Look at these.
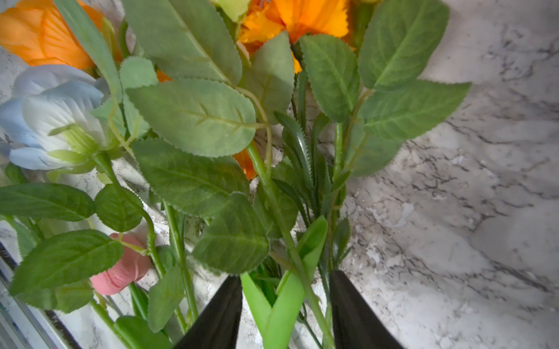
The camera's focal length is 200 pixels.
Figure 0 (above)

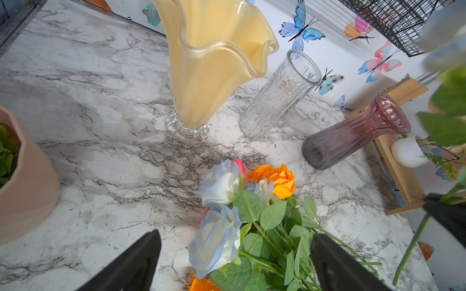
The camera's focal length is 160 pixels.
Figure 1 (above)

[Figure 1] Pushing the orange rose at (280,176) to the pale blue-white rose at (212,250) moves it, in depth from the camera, closer
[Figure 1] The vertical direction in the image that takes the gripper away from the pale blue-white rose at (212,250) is up.
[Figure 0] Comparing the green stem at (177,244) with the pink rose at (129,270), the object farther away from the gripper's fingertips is the pink rose.
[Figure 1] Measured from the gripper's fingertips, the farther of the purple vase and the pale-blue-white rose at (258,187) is the purple vase.
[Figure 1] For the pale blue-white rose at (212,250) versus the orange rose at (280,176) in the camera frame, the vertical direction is down.
